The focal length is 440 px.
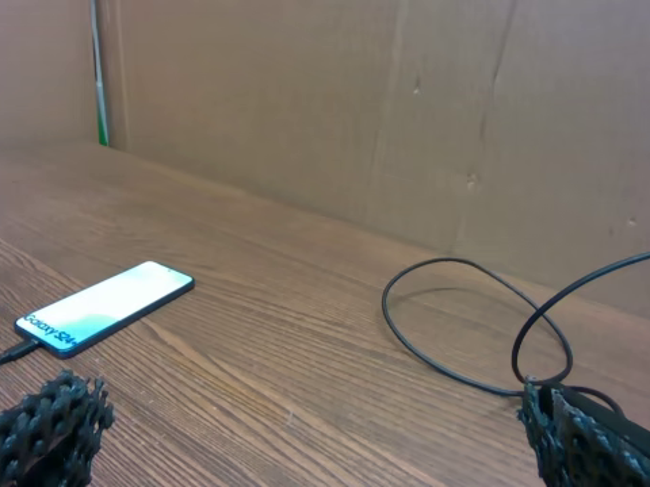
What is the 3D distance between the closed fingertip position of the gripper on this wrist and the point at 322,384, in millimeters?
289

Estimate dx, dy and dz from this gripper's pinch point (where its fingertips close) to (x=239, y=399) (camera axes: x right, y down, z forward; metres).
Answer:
(-0.067, 0.089, 0.251)

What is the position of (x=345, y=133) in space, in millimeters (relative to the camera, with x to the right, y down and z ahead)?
(33, -172, 684)

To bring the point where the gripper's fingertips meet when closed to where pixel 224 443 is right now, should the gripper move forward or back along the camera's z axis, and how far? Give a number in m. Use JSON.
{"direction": "forward", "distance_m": 0.213}

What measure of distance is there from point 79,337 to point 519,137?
21.15 inches

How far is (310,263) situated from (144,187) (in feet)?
1.253

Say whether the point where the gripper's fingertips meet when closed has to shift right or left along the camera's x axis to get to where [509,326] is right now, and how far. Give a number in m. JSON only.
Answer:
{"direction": "right", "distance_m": 0.205}

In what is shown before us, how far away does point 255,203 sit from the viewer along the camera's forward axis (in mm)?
761

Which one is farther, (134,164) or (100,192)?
(134,164)

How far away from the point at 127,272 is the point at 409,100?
429 millimetres

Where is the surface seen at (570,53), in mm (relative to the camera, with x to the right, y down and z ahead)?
(282, -218, 500)

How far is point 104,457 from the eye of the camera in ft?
0.938

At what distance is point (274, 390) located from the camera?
36.0 centimetres

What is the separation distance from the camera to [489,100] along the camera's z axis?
0.560 metres

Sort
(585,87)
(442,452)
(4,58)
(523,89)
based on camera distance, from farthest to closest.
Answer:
(4,58)
(523,89)
(585,87)
(442,452)

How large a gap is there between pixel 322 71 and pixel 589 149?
1.266 feet

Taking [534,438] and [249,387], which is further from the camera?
[249,387]

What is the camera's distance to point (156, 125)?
953mm

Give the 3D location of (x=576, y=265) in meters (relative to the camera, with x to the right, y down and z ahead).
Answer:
(0.323, 0.029, 0.564)

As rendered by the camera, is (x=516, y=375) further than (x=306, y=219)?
No

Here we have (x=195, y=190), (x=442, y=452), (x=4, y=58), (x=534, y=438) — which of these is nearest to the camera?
(x=534, y=438)

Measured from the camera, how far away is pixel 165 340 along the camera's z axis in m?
0.400

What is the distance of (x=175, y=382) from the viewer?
0.356 metres

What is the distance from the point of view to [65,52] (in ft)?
3.147

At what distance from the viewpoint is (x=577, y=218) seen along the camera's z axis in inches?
21.54

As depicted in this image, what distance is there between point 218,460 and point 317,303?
21.7 centimetres

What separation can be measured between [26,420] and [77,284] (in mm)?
452
